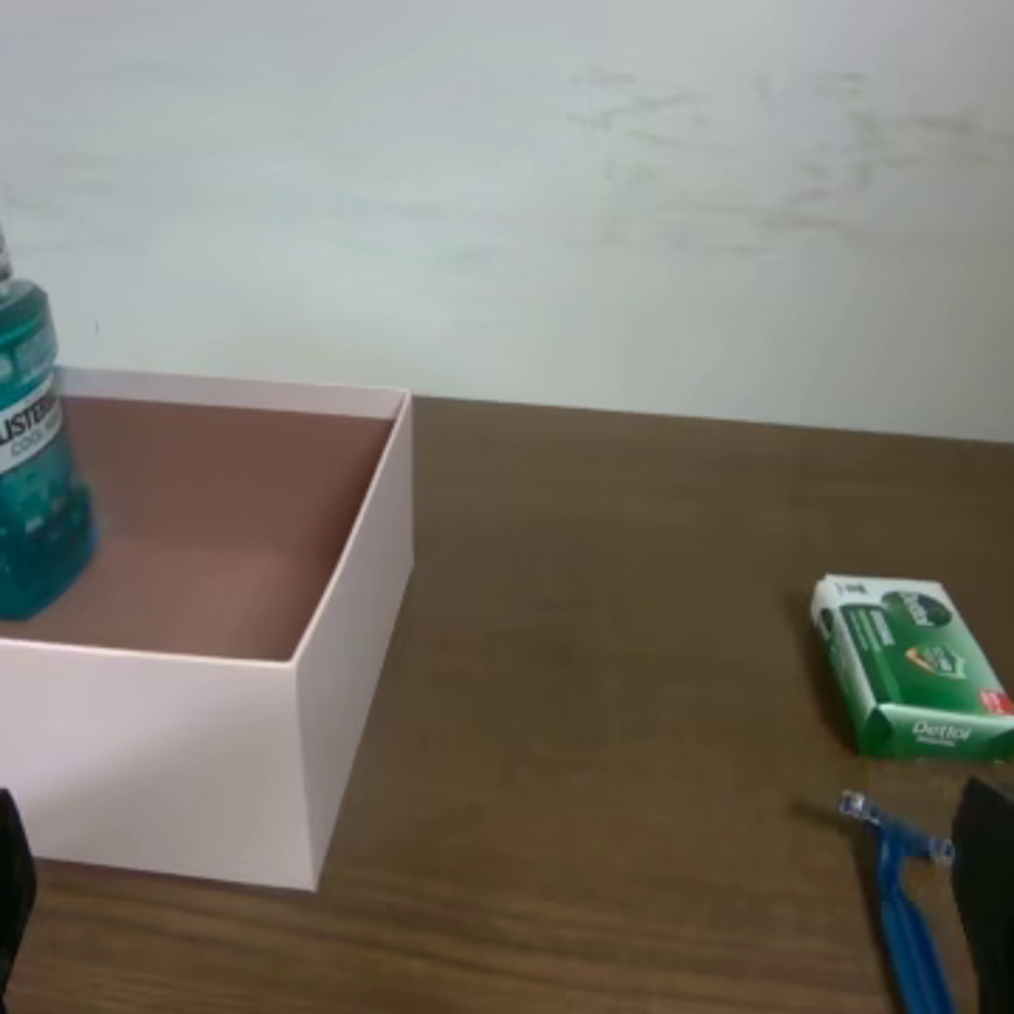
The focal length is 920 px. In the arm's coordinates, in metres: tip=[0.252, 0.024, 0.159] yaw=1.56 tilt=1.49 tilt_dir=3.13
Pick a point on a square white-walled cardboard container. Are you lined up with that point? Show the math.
Square white-walled cardboard container: pixel (173, 759)
Where the gripper would land if lowered straight down: below the image
Error right in the image: about -0.080 m
Error up in the image: about 0.125 m
Image right, in the arm's axes = (cos(yaw), sin(yaw)) = (cos(1.56), sin(1.56)) = (0.011, 1.000)
Image up, in the arm's axes = (-sin(yaw), cos(yaw)) = (-1.000, 0.011)
Move = error right * image right + error up * image up = -0.080 * (0.011, 1.000) + 0.125 * (-1.000, 0.011) = (-0.126, -0.079) m
New position = tip + move = (0.252, 0.024) + (-0.126, -0.079) = (0.126, -0.055) m
Distance to move = sqrt((-0.126)^2 + (-0.079)^2) = 0.149 m
Lined up (within 0.02 m)? 0.149 >= 0.02, so no
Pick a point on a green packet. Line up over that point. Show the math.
Green packet: pixel (922, 691)
Where the gripper would land if lowered straight down: below the image
Error right in the image: about 0.174 m
Error up in the image: about 0.199 m
Image right, in the arm's axes = (cos(yaw), sin(yaw)) = (cos(1.56), sin(1.56)) = (0.011, 1.000)
Image up, in the arm's axes = (-sin(yaw), cos(yaw)) = (-1.000, 0.011)
Move = error right * image right + error up * image up = 0.174 * (0.011, 1.000) + 0.199 * (-1.000, 0.011) = (-0.197, 0.176) m
New position = tip + move = (0.252, 0.024) + (-0.197, 0.176) = (0.055, 0.200) m
Distance to move = sqrt((-0.197)^2 + 0.176^2) = 0.264 m
Lined up before moving (within 0.02 m)? 0.264 >= 0.02, so no
